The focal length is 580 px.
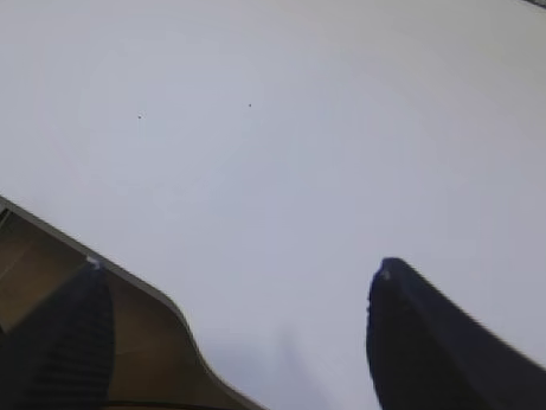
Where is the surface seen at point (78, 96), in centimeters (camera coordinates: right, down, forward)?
(-14.7, -8.2, 42.9)

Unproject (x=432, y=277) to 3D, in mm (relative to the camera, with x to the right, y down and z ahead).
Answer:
(96, 43, 364)

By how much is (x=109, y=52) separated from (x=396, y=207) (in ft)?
0.84

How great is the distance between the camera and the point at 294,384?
32.5cm

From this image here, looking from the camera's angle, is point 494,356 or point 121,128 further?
point 121,128

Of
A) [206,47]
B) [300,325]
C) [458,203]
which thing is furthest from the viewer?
[206,47]

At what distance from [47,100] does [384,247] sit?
0.871 feet

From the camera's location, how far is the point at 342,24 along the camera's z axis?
48.9cm

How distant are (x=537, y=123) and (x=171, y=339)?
866 mm

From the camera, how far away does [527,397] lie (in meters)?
0.07

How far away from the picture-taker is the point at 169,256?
36.1 cm

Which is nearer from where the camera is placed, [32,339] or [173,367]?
[32,339]

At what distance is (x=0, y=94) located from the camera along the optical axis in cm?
42.6

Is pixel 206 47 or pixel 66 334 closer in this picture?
pixel 66 334

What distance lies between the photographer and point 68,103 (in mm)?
424

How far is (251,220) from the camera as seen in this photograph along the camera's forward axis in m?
0.38

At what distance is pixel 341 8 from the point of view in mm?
502

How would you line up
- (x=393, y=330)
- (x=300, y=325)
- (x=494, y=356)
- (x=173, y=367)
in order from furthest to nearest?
(x=173, y=367) > (x=300, y=325) > (x=393, y=330) > (x=494, y=356)

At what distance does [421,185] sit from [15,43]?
1.102 feet

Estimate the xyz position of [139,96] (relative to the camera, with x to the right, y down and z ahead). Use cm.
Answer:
(-10.2, -8.2, 43.2)

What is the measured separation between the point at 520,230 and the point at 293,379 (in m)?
0.18

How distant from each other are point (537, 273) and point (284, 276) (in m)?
0.15

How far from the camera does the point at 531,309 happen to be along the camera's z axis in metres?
0.36
